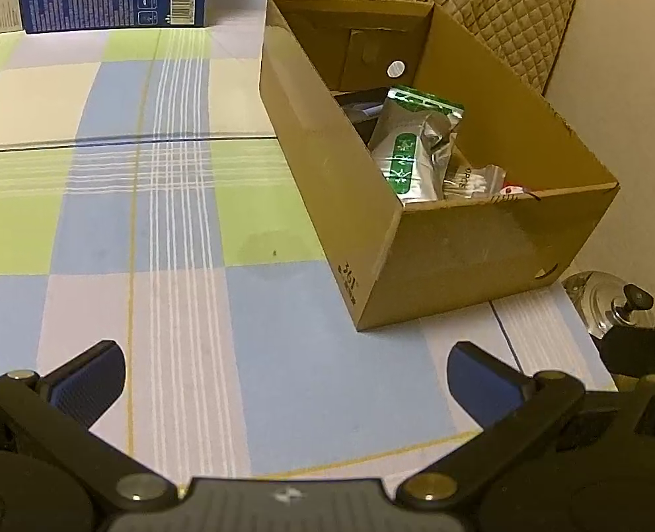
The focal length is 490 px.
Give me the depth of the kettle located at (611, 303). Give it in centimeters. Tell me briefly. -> Roughly 66.0 cm.
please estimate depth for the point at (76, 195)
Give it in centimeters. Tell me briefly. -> I'd estimate 41.3 cm.
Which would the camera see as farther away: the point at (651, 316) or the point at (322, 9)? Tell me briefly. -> Probably the point at (651, 316).
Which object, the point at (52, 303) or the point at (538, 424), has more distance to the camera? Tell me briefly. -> That would be the point at (52, 303).
